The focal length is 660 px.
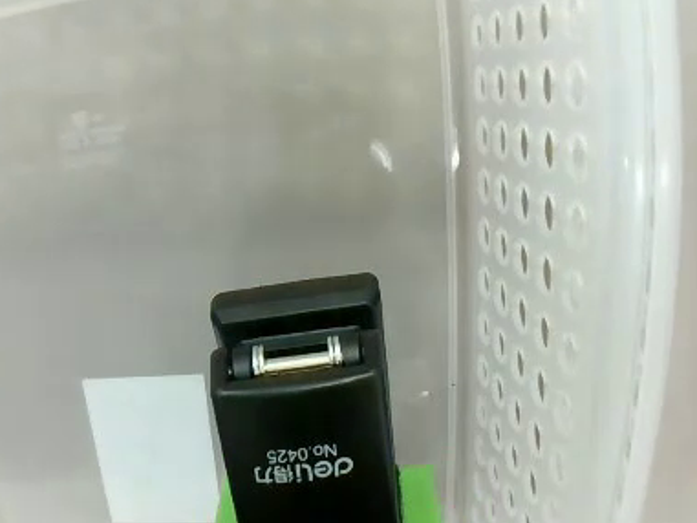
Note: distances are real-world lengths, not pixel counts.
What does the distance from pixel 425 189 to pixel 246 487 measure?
9.2 centimetres

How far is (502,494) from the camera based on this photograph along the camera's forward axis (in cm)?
16.2

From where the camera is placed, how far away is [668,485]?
0.660ft

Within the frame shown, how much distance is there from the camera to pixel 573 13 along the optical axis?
0.343 feet

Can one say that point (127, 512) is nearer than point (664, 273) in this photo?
No

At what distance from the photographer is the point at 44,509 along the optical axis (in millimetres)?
184

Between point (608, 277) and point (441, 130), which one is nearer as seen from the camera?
point (608, 277)

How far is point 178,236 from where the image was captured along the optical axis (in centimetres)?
16.6

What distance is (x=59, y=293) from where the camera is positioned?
167 millimetres

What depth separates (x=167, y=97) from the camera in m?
0.157

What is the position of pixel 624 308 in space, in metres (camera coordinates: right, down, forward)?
(0.045, 0.007, 0.102)

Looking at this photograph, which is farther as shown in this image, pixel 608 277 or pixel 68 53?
pixel 68 53

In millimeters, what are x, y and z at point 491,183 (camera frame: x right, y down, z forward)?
(34, -19, 157)

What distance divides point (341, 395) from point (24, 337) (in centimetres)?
11.0

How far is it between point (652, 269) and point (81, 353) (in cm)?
14.5

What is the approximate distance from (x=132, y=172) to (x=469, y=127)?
85mm

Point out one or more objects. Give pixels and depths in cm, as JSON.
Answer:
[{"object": "stapler", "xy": [311, 518], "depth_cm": 10.8}]

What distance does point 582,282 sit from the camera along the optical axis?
0.114 meters
